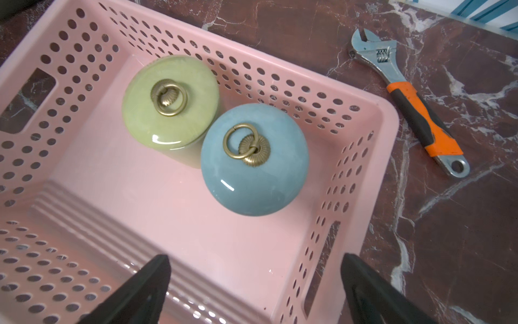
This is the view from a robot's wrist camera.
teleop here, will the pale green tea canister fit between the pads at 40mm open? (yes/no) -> No.
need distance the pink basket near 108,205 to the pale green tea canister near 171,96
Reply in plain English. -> I'd say 171mm.
